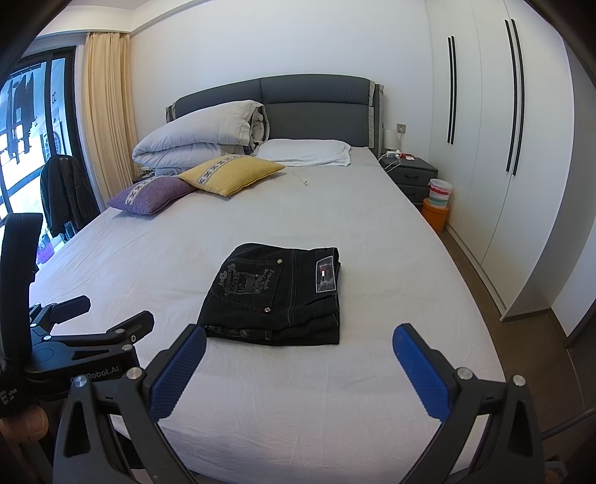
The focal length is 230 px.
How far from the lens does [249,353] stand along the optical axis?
33.6 cm

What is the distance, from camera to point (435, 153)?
1.61m

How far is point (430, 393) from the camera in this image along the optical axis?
6.7 centimetres

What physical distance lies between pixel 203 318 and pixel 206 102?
1953mm

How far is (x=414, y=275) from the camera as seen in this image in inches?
17.90

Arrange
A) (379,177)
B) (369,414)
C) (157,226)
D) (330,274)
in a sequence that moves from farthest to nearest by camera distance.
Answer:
(379,177) > (157,226) > (330,274) > (369,414)

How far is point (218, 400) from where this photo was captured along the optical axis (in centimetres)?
26.8

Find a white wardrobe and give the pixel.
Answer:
[503, 149]

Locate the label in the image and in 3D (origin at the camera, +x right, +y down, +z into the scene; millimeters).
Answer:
(324, 276), at (46, 32, 402)

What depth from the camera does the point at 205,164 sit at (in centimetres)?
104.1

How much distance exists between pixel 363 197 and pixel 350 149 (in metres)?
0.92

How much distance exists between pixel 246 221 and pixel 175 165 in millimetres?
1040

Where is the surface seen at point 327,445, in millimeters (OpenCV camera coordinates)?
(35, 231, 211)

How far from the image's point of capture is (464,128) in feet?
3.67

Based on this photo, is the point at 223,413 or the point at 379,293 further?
the point at 379,293

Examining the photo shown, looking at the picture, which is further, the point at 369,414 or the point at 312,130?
the point at 312,130

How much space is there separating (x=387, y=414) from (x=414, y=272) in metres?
0.32

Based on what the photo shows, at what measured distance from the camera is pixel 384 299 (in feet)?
1.34

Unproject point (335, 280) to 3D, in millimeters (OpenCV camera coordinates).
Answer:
(64, 40, 395)
